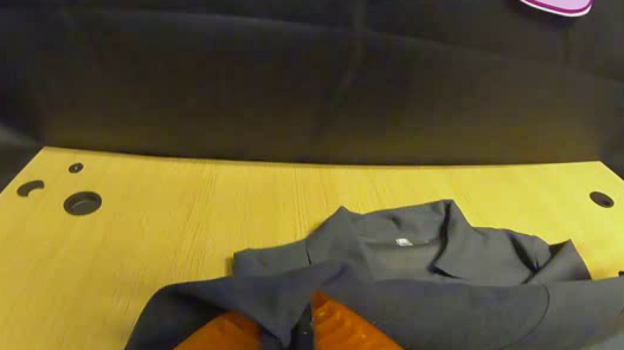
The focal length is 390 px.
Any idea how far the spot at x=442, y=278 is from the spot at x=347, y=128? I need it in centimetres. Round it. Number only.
25
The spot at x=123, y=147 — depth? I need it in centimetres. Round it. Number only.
51
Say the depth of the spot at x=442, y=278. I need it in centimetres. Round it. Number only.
39
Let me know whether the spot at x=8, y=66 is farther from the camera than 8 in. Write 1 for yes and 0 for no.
1
